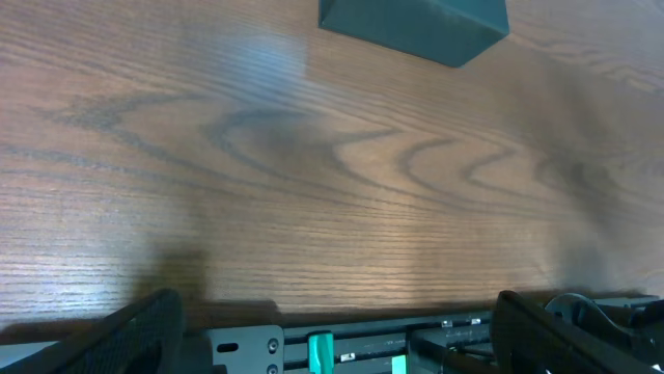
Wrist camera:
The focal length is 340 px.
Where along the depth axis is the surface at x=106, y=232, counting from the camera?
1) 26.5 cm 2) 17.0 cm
1
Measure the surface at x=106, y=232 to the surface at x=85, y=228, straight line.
1.4 cm
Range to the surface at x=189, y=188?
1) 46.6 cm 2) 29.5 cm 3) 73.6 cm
2
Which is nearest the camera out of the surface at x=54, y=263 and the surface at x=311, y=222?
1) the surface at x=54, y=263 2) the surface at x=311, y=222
1
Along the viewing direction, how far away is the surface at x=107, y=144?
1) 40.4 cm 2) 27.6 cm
2
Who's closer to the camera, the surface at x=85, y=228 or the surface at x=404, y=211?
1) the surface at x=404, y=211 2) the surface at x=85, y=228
2
